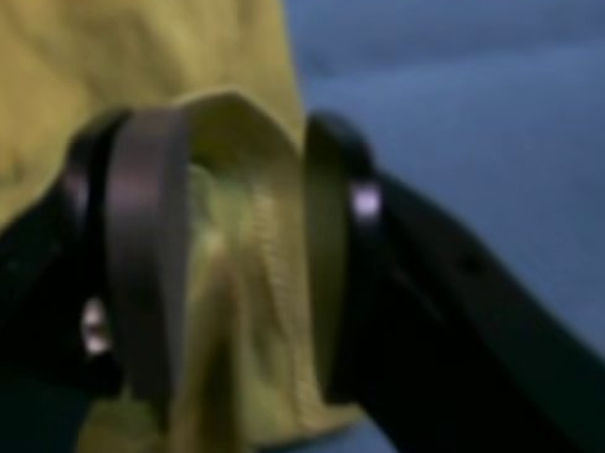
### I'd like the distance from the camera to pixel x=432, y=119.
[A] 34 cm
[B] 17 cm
B

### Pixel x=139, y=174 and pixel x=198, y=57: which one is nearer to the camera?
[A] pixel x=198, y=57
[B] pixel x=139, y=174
B

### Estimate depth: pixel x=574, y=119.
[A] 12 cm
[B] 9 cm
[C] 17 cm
C

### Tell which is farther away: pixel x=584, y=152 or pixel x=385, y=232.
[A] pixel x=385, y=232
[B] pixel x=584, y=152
B

